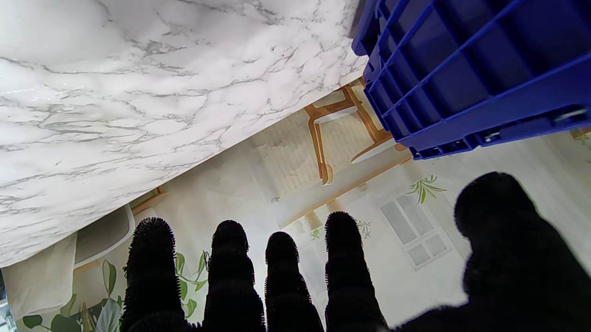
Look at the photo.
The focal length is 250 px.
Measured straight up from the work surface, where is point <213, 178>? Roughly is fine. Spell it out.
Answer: Twenty-seven millimetres.
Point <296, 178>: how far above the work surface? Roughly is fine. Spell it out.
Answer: One hundred two millimetres.
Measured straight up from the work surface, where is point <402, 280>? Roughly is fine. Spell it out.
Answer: Four hundred two millimetres.
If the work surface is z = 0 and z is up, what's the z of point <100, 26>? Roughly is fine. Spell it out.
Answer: Zero millimetres.
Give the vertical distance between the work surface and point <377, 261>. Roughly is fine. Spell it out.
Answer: Three hundred forty-six millimetres.
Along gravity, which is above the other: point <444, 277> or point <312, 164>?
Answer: Point <444, 277>.
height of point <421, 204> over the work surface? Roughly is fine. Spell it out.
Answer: Two hundred eighty-five millimetres.
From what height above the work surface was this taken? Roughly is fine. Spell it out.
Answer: One hundred seventeen millimetres.
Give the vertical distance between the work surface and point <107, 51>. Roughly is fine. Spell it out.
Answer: Zero millimetres.
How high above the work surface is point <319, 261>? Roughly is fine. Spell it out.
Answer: Two hundred eighty-nine millimetres.
